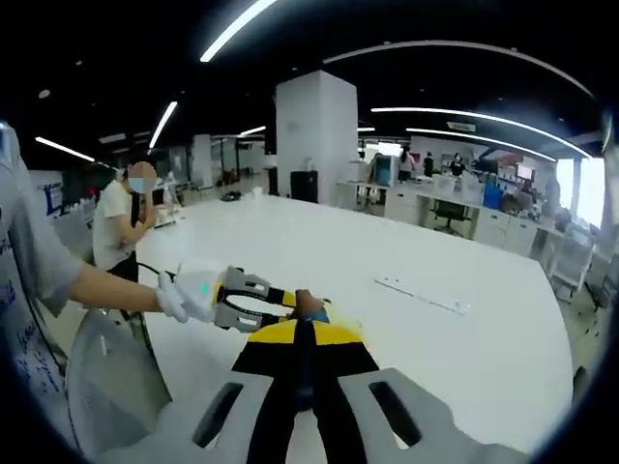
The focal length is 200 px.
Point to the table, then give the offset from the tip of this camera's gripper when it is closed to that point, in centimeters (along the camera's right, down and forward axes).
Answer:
(386, 252), offset (29.4, 2.2, 60.3)

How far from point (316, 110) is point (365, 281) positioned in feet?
9.51

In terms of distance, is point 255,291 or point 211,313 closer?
point 211,313

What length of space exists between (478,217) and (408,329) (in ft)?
6.86

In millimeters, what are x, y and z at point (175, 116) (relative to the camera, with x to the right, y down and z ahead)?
(-3373, -3009, 3882)

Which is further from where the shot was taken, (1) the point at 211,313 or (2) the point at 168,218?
(2) the point at 168,218

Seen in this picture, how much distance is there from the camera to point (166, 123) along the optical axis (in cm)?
413.5

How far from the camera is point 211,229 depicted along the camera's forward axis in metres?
1.00

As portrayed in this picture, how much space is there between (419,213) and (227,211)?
2221mm

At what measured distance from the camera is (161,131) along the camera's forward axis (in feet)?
15.10

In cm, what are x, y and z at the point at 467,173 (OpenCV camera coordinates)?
(182.2, -66.3, 170.0)

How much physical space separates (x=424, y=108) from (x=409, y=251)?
491.8cm

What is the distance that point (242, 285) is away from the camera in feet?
0.87

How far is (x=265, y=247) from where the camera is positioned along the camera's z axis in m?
0.79

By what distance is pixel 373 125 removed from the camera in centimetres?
613.4

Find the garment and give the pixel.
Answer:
(309, 306)

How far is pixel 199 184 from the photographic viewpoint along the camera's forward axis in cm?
637.8

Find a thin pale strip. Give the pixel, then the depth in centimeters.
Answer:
(422, 296), 47.3 centimeters

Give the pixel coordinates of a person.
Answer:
[121,228]

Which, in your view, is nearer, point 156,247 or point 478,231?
point 156,247

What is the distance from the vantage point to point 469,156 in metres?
5.00
